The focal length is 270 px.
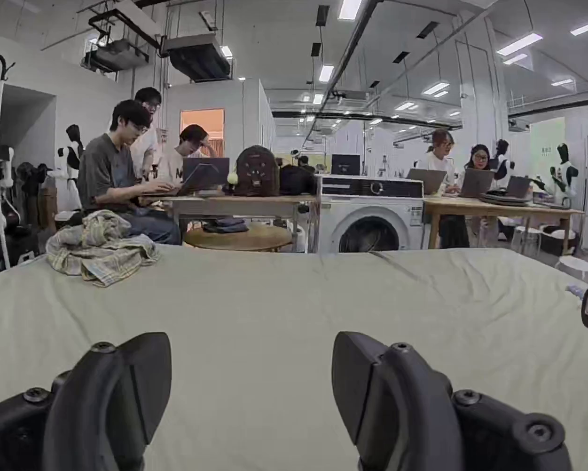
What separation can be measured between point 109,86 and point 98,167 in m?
4.968

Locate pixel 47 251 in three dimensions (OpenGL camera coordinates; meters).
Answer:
(-0.737, -0.064, -0.575)

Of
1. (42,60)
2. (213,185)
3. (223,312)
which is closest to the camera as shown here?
(223,312)

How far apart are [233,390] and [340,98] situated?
8.730m

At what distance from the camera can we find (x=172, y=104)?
5348 millimetres

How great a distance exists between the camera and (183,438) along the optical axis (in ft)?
0.744

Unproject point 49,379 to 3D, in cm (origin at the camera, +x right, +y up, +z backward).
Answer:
(-32.8, -21.6, -23.1)

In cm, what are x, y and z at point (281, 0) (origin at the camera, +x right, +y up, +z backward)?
(-2.6, 547.3, -467.3)

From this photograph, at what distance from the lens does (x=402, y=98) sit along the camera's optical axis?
7.564m

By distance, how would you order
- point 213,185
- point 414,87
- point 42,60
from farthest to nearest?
point 414,87
point 42,60
point 213,185

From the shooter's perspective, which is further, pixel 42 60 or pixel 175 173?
pixel 42 60

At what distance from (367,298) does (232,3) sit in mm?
6928

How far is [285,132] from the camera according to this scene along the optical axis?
7740mm

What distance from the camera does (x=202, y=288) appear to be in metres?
0.616

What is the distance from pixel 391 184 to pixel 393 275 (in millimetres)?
715

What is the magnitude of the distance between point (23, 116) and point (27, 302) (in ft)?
17.618

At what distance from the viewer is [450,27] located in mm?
4832

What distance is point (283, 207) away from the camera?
1.428 metres

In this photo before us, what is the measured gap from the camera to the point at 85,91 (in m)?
3.484

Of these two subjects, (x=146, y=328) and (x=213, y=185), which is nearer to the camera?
(x=146, y=328)

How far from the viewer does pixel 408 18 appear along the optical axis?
505.6 centimetres

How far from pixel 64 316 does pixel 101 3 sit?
5827 mm
